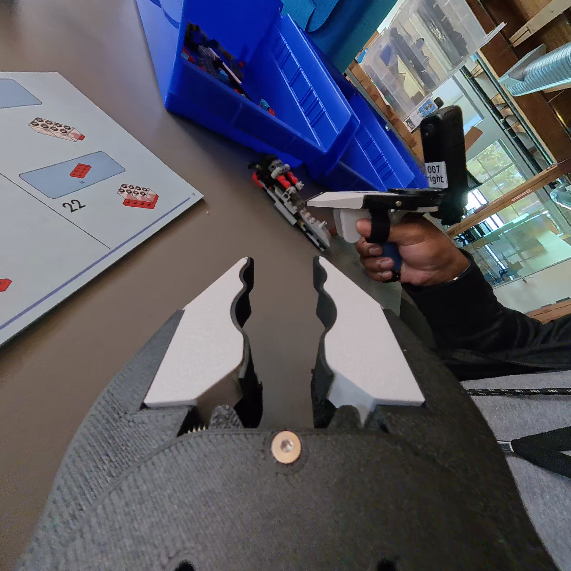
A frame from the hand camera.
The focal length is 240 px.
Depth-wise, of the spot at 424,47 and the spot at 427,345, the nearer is the spot at 427,345.
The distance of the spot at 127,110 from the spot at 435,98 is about 1941 millimetres.
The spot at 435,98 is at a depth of 1480 millimetres.
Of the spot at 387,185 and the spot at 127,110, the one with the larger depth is the spot at 387,185.
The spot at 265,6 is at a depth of 386 millimetres.
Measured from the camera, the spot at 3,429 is 86 millimetres away.
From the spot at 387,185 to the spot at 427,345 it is 320 millimetres.
